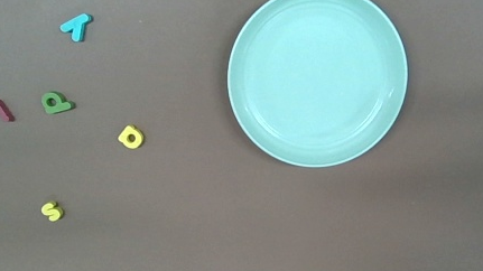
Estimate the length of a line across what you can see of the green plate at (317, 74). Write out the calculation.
Real span ≈ 19.8 cm
Edges: (226, 76), (407, 76)
Span in the image = 407 - 226 = 181 px
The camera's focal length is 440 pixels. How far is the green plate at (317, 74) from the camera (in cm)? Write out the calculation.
Distance from the camera = focal length · real span / span in the image = 440 · 19.8 / 181 = 48.1 cm
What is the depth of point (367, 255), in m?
0.583
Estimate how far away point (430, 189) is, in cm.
54.8
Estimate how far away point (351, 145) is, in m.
0.515
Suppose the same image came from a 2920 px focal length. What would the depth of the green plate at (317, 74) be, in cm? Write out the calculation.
Distance from the camera = focal length · real span / span in the image = 2920 · 19.8 / 181 = 319.4 cm
